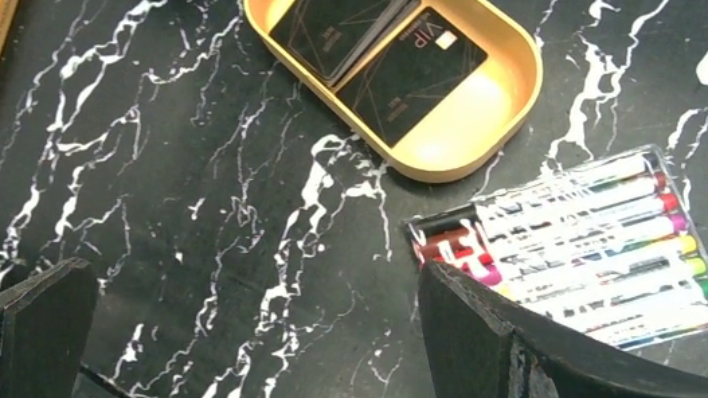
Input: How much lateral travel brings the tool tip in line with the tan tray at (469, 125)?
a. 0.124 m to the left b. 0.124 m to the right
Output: b
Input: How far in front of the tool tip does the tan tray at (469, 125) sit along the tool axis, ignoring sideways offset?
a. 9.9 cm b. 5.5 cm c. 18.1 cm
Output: c
